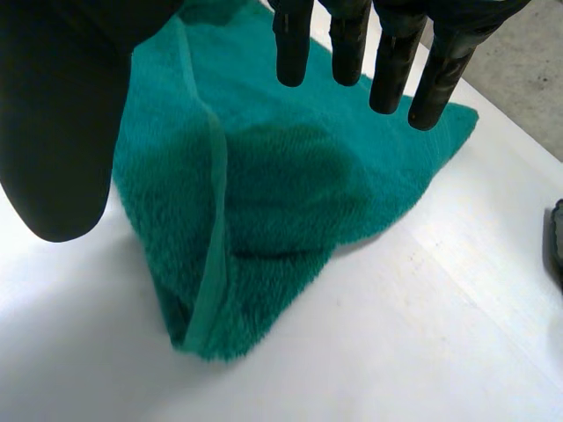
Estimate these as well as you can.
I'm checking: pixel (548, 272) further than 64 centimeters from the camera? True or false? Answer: False.
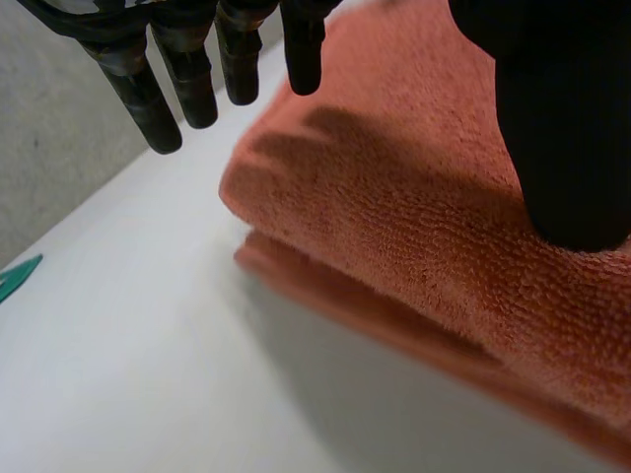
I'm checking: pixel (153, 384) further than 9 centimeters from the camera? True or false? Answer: True.
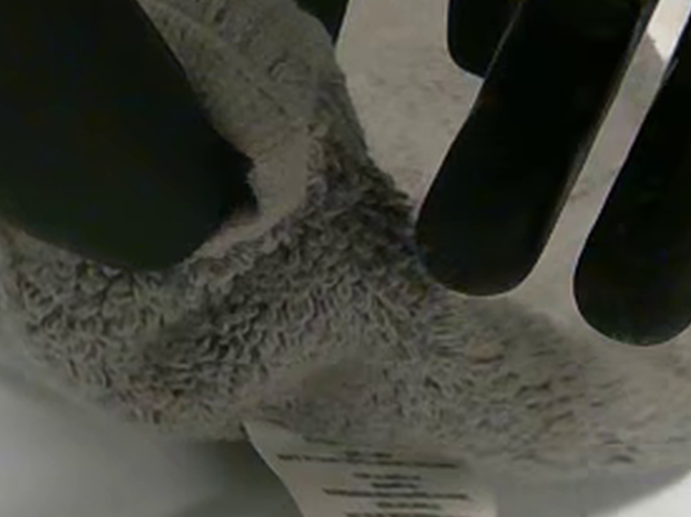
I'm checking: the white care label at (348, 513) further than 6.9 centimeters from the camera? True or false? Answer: True.
